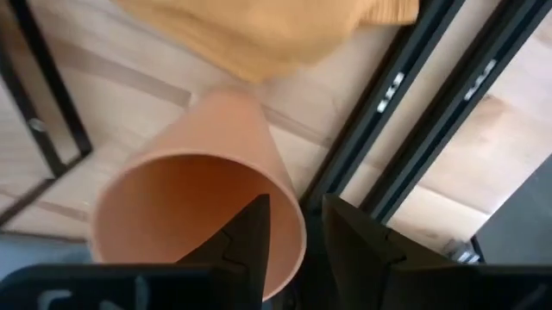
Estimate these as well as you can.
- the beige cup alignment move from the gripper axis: left by 61 mm; down by 21 mm
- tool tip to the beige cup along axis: 31 mm
